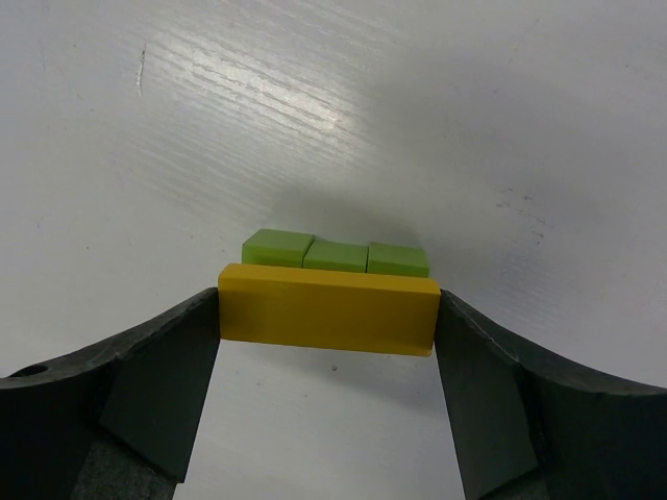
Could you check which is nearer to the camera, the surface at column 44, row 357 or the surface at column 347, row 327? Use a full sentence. Comparing the surface at column 44, row 357 and the surface at column 347, row 327, the smaller distance from the camera belongs to the surface at column 347, row 327.
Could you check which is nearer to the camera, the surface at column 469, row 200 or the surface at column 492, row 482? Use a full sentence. Comparing the surface at column 469, row 200 and the surface at column 492, row 482, the smaller distance from the camera belongs to the surface at column 492, row 482.
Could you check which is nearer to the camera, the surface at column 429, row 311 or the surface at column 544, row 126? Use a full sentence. Comparing the surface at column 429, row 311 and the surface at column 544, row 126, the smaller distance from the camera belongs to the surface at column 429, row 311.
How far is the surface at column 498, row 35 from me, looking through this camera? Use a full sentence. The distance from the camera to the surface at column 498, row 35 is 0.156 m.
